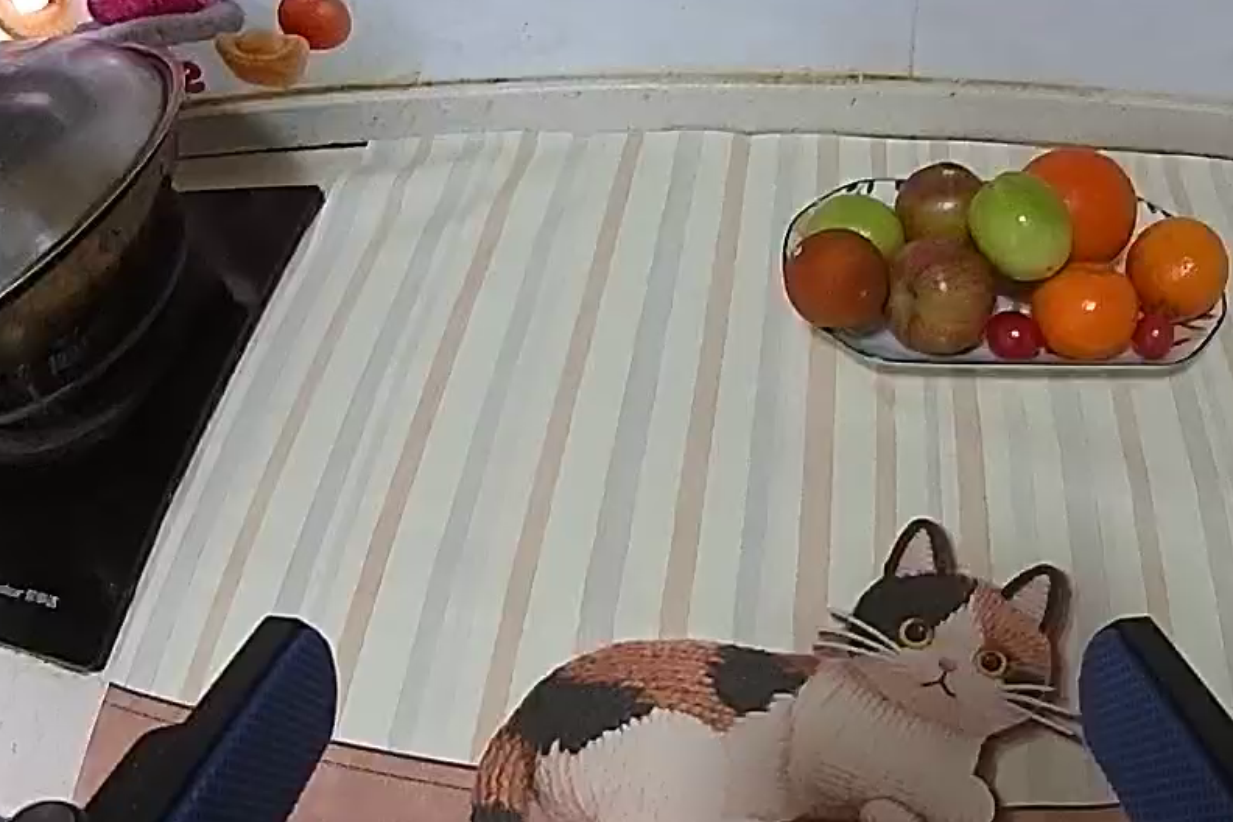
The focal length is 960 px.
Operator: Do you know how wide the green apple at [1020, 224] is (cm)? A rough figure will do. Don't use digits.
Robot: six centimetres
Operator: What's the distance between the green apple at [1020, 224] and the large orange at [1098, 196] (cm)? A rough figure will do. Don't use digits.
Robot: seven centimetres
